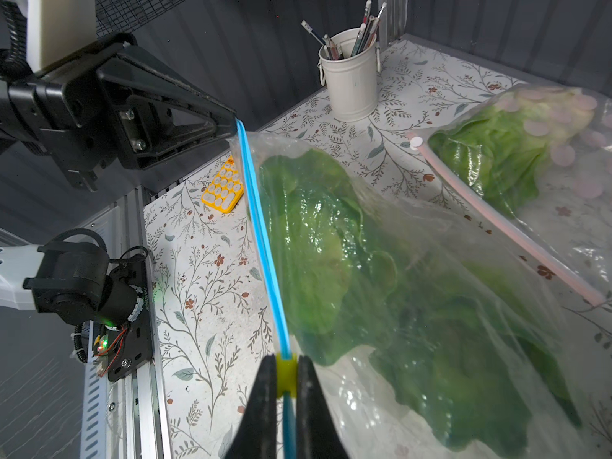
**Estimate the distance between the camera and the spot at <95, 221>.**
About 57.7 cm.

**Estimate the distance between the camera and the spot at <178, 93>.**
About 15.3 cm.

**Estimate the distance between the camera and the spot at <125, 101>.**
About 14.3 cm.

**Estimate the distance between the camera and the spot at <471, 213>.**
About 35.4 cm.

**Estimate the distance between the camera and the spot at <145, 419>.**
About 32.6 cm.

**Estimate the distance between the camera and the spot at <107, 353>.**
About 37.4 cm.

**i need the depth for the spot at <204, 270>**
About 42.2 cm.

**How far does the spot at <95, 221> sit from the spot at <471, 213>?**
About 75.0 cm.

